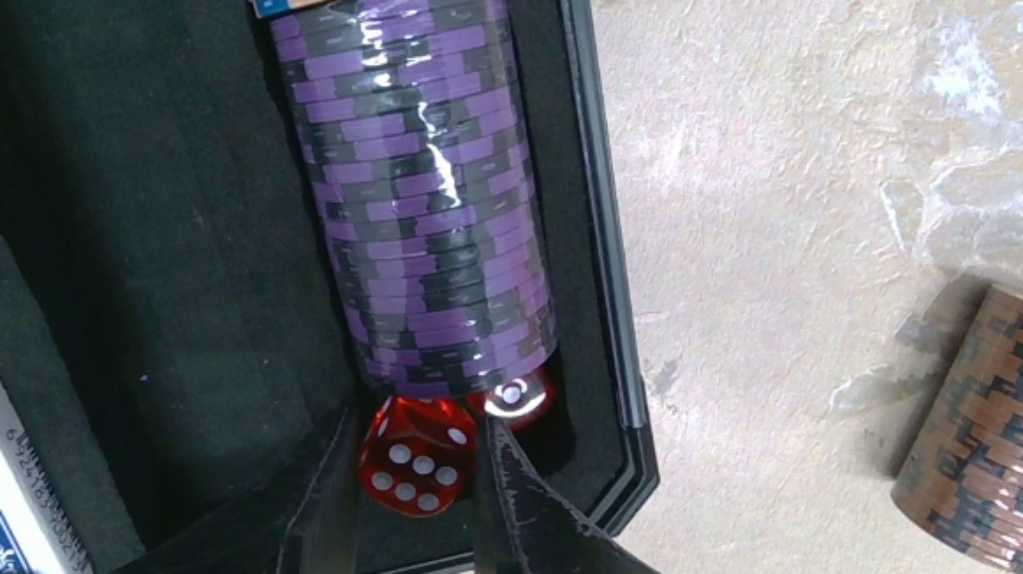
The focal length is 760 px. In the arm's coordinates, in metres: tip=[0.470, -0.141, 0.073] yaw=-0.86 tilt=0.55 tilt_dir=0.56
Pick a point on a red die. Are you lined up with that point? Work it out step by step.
Red die: pixel (418, 442)
Going straight down, the gripper lands at: (419, 426)
Offset right in the picture ~ -0.001 m
Offset up in the picture ~ 0.001 m
Picture right, in the arm's axes = (cos(yaw), sin(yaw)) = (cos(-0.86), sin(-0.86)) = (0.652, -0.758)
Picture up, in the arm's axes = (-sin(yaw), cos(yaw)) = (0.758, 0.652)
Move = offset right * picture right + offset up * picture up = -0.001 * (0.652, -0.758) + 0.001 * (0.758, 0.652) = (0.000, 0.001) m
Goal = tip + move = (0.470, -0.141) + (0.000, 0.001) = (0.470, -0.140) m
Distance to move = sqrt(0.000**2 + 0.001**2) = 0.001 m
Lined up (within 0.02 m)? 0.001 < 0.02, so yes
